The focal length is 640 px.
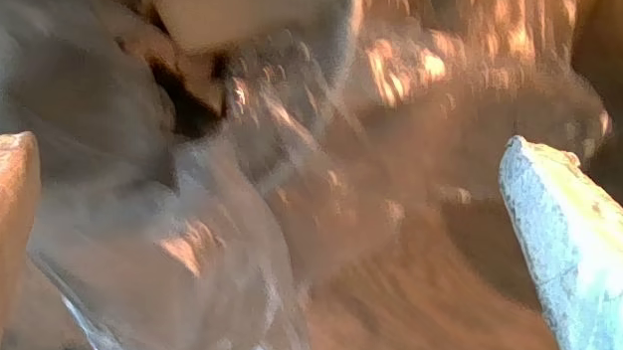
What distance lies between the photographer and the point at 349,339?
0.59 m

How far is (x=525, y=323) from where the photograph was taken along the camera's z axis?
54.3 cm

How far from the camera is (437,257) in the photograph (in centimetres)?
55.3

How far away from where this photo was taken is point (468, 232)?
543mm

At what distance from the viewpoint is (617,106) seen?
501 mm

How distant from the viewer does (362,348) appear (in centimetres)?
58.4
